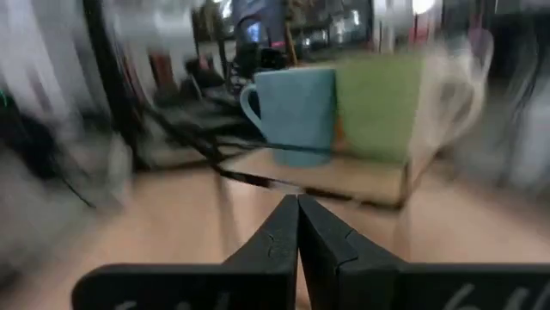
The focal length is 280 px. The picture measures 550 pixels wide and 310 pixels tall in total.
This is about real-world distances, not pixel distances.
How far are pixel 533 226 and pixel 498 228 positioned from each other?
0.118 ft

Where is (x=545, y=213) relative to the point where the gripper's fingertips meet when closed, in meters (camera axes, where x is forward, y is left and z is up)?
(0.250, -0.343, -0.056)

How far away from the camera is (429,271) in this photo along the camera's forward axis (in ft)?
0.115

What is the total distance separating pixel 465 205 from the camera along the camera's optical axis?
0.414 metres

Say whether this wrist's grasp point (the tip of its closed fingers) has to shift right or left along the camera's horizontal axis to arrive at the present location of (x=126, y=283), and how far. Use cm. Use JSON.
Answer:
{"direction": "left", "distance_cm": 2.9}

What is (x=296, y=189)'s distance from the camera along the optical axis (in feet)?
0.842

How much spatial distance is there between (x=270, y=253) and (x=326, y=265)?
0.017 meters

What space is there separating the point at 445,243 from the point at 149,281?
0.404m

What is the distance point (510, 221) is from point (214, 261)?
41.0 cm

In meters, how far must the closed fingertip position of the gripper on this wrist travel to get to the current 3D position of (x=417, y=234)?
0.338

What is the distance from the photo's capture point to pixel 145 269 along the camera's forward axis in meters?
0.035

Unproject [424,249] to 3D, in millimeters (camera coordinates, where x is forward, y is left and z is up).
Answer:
(348, -191, -116)

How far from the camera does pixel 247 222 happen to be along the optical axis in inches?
20.03

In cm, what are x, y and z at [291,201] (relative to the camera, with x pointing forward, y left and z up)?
(9.8, -0.7, -1.6)

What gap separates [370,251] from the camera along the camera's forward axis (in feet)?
0.207

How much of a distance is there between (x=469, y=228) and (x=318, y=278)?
385 mm

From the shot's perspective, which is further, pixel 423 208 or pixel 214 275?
pixel 423 208

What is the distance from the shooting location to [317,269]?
0.076 meters

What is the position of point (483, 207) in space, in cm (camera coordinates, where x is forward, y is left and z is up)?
(39.9, -30.5, -7.3)

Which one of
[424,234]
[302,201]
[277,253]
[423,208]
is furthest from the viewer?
[423,208]

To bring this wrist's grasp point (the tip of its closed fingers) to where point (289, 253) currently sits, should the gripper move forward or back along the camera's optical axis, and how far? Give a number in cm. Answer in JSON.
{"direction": "back", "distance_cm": 4.7}

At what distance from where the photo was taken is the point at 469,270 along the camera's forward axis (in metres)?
0.035

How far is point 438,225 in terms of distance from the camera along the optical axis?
0.386 metres

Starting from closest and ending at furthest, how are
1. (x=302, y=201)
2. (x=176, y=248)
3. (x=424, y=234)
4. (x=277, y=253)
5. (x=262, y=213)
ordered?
(x=277, y=253), (x=302, y=201), (x=424, y=234), (x=176, y=248), (x=262, y=213)

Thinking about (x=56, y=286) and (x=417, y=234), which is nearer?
(x=417, y=234)

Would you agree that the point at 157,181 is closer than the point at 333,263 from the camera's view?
No
